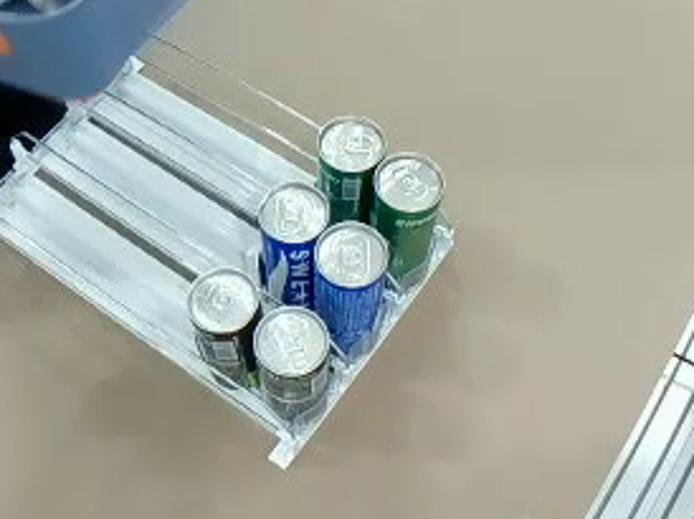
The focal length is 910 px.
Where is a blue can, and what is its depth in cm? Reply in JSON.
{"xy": [350, 256], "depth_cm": 62.8}
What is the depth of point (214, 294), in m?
0.639
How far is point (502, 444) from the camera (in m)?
0.703
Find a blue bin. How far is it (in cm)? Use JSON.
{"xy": [64, 54], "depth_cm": 62.0}
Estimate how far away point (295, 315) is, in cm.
62.8
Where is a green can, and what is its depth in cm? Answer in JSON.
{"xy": [406, 181], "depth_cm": 65.4}
